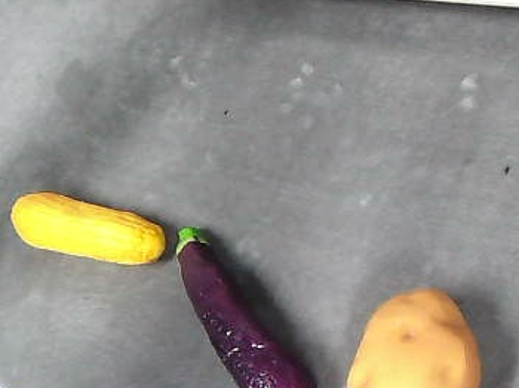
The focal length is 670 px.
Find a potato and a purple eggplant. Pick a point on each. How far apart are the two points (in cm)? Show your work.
Potato: pixel (412, 382), depth ≈ 31.9 cm
Purple eggplant: pixel (275, 382), depth ≈ 37.4 cm
Offset across the image ≈ 6.8 cm
Depth offset = 37.4 − 31.9 = 5.5 cm
Distance = √(offset across the image² + depth offset²) = √(6.8² + 5.5²) = 8.7 cm
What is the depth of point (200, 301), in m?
0.41
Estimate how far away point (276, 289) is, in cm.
43.4
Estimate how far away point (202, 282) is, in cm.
41.9
